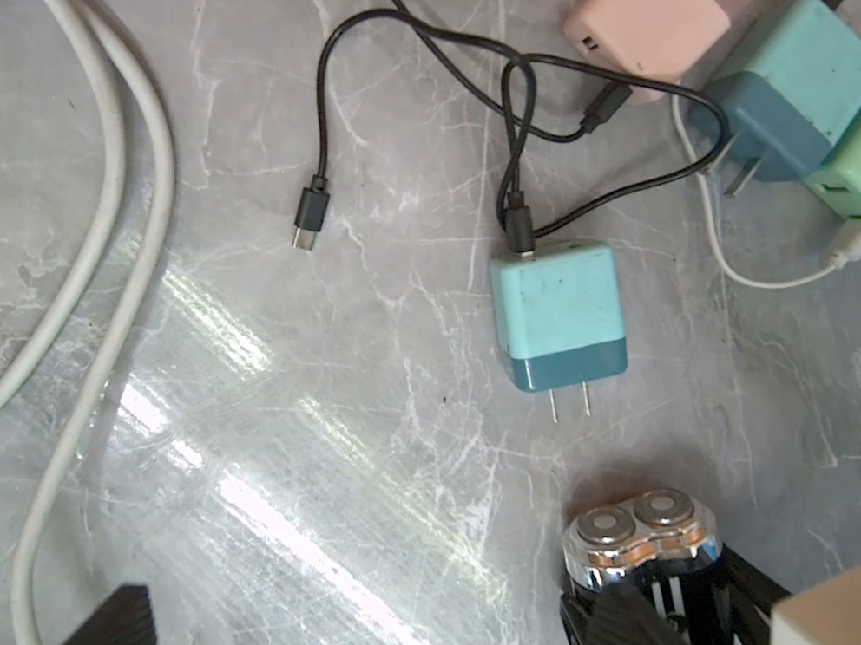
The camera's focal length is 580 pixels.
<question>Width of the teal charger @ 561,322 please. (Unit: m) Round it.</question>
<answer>Around 0.04 m across.</answer>
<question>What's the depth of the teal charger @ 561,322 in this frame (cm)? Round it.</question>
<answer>About 20 cm from the camera.</answer>
